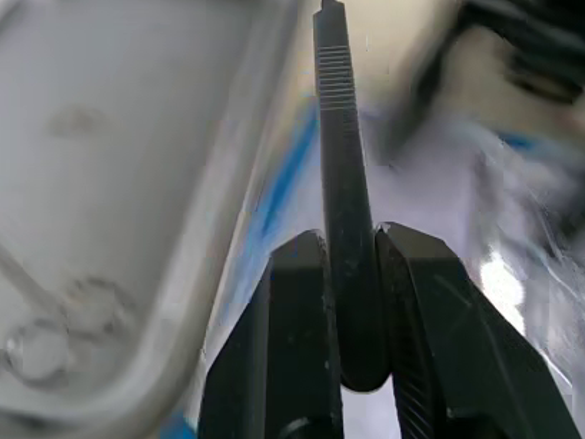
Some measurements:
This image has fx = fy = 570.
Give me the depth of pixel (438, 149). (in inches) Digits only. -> 9.1
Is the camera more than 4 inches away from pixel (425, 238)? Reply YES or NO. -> NO
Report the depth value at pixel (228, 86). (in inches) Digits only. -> 10.9
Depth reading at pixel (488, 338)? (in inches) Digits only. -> 2.6
